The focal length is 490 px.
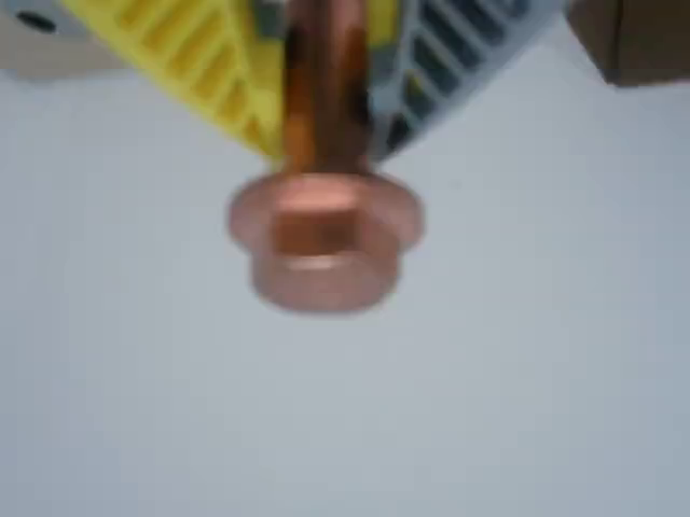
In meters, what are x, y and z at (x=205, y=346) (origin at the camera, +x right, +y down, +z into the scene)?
(-0.115, 0.085, 0.442)

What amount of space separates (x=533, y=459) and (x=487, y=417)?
59mm

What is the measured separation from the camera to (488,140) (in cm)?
43.5

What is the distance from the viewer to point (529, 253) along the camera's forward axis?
0.443 metres

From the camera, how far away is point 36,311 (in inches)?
17.11

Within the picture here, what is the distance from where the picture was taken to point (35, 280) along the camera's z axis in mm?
433

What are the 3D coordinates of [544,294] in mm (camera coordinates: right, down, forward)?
(191, 38, 445)

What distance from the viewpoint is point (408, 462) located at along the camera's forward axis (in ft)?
1.488

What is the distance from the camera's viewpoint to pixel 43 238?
43.0 cm

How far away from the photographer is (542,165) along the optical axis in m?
0.436

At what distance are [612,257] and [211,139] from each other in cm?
37.3

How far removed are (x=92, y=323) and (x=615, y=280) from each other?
1.542ft

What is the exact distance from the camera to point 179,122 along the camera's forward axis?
42.5 cm

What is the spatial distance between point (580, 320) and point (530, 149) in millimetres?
162

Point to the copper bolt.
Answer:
(323, 243)
